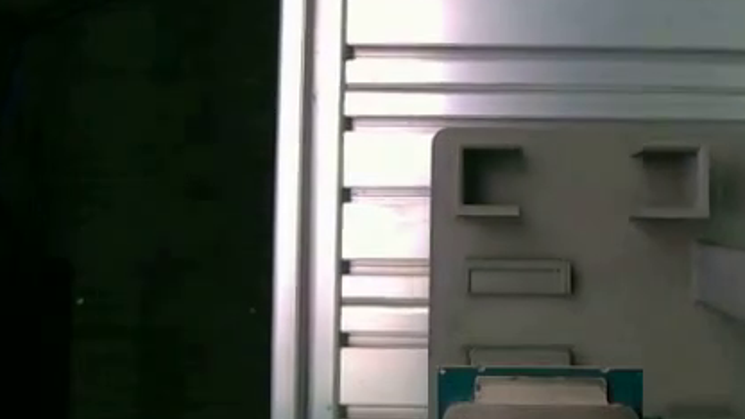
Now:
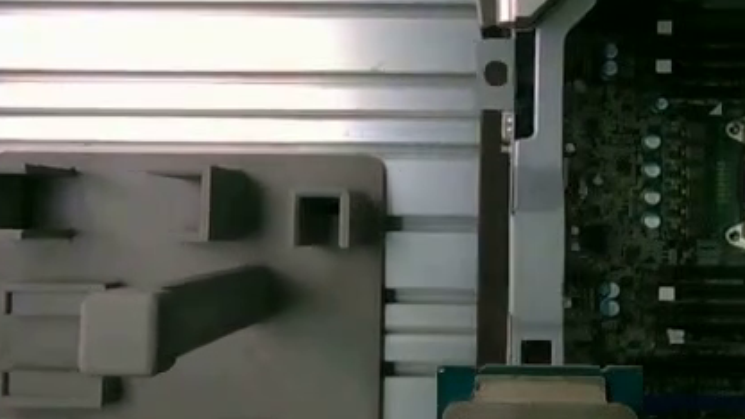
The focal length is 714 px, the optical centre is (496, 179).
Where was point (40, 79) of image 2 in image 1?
[473, 55]
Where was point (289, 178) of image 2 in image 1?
[738, 155]
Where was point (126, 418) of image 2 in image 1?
hidden
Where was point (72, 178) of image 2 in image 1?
[517, 154]
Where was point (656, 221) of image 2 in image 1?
out of view
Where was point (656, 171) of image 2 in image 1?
out of view
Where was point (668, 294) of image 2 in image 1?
out of view
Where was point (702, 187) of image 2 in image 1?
out of view
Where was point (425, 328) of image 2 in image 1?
out of view
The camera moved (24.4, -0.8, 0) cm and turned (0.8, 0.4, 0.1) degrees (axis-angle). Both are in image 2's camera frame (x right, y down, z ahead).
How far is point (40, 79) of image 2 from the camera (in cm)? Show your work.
Match in image 1: (473, 55)
Lens distortion: small
With the camera's turn undone = (473, 55) rotated by (-0.8, -0.4, -0.1) degrees = (468, 65)
Shift in x = 468 - 40 = 428 px
Pixels from centre = 468 - 496 = -28 px
Depth = (focal length * move right - pixels from centre * move ahead) / shift = (714 * 24.4 - (-28) * 0) / 428 = (17421.6 - 0) / 428 = 17421.6 / 428 = 40.7 cm
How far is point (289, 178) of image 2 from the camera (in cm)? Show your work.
Match in image 1: (738, 155)
Lens distortion: small
With the camera's turn undone = (738, 155) rotated by (-0.8, -0.4, -0.1) degrees = (732, 165)
Shift in x = 732 - 289 = 443 px
Pixels from centre = 732 - 496 = 236 px
Depth = (focal length * move right - pixels from centre * move ahead) / shift = (714 * 24.4 - 236 * 0) / 443 = (17421.6 - 0) / 443 = 17421.6 / 443 = 39.3 cm
